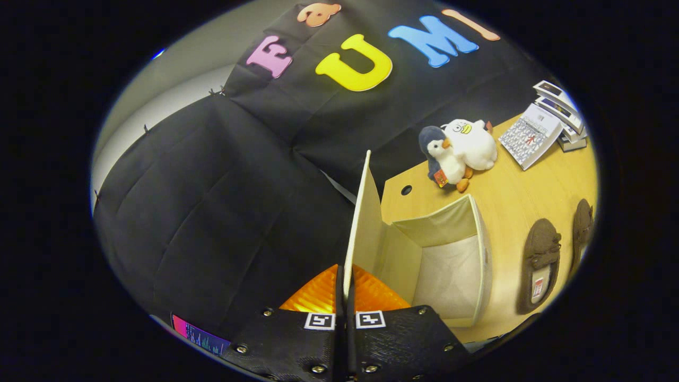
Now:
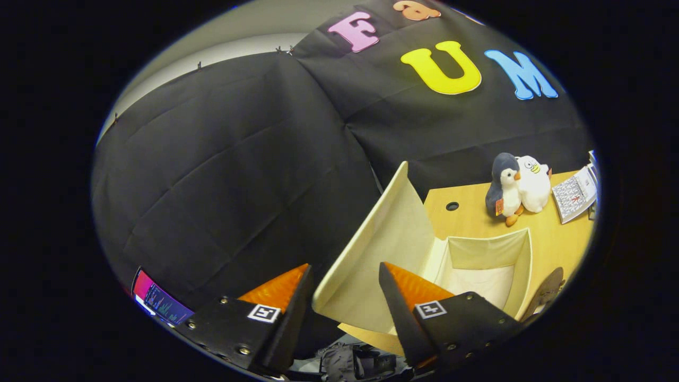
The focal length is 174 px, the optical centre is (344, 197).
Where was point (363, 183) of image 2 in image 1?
[326, 196]
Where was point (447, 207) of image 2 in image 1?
[403, 192]
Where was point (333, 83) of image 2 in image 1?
[267, 114]
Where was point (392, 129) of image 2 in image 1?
[332, 139]
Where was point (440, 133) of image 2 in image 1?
[374, 128]
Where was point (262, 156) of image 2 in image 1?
[229, 199]
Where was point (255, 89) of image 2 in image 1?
[203, 142]
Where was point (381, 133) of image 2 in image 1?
[324, 146]
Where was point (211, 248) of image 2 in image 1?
[218, 286]
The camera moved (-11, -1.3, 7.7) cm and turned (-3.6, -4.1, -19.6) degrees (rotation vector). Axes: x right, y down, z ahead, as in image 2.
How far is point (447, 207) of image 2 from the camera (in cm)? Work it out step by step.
Same point in image 1: (403, 192)
Lens distortion: too large to triangulate
Estimated depth: about 63.7 cm
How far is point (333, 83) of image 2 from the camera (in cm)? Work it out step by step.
Same point in image 1: (267, 114)
Lens distortion: too large to triangulate
Estimated depth: about 74.8 cm
